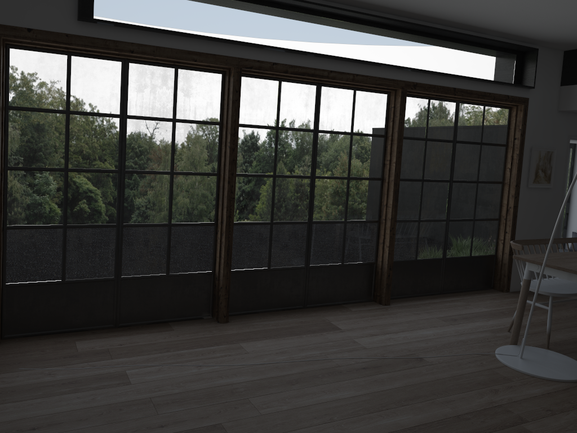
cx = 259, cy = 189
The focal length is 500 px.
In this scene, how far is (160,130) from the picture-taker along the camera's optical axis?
13.3 feet

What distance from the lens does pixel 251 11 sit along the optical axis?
4.26 m

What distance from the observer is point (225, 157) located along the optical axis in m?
4.23

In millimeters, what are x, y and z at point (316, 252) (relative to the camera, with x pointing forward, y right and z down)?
(4802, 548, 603)

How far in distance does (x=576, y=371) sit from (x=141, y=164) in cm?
364

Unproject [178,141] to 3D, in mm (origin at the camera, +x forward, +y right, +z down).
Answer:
(4114, -674, -396)

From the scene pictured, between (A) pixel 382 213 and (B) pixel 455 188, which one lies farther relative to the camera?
(B) pixel 455 188

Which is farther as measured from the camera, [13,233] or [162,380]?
[13,233]

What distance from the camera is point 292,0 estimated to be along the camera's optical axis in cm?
421

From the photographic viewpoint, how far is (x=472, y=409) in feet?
9.95

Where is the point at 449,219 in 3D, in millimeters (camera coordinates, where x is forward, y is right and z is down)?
(5507, 2098, 329)

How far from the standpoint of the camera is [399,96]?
16.0ft

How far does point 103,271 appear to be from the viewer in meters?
3.95

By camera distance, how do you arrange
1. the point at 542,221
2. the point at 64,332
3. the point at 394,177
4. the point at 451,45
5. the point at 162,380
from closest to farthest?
the point at 162,380
the point at 64,332
the point at 394,177
the point at 451,45
the point at 542,221

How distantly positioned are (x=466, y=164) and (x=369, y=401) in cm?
335

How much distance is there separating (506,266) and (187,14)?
452 centimetres

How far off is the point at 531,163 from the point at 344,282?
270cm

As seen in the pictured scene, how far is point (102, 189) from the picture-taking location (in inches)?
153

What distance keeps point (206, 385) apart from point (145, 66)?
7.95ft

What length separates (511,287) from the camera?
5854 millimetres

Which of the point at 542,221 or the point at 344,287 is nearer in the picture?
the point at 344,287

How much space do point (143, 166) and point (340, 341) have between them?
6.97 ft

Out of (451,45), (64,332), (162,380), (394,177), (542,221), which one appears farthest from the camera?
(542,221)
